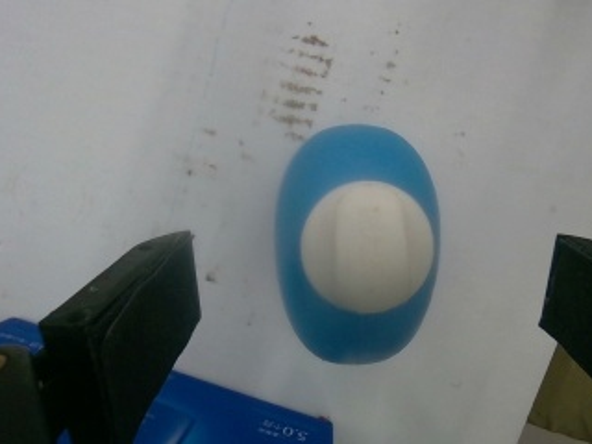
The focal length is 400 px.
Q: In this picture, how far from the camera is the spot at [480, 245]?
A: Roughly 27.7 centimetres.
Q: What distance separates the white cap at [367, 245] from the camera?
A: Roughly 8.9 centimetres.
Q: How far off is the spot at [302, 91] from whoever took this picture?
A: Roughly 27.7 centimetres.
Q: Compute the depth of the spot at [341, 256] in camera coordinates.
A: Roughly 9.1 centimetres.
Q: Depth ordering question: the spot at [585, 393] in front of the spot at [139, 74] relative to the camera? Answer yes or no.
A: No.
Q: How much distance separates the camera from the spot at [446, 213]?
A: Roughly 27.7 centimetres.
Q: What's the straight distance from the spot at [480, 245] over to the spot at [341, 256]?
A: Roughly 22.2 centimetres.
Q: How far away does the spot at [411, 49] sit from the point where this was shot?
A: Roughly 26.9 centimetres.
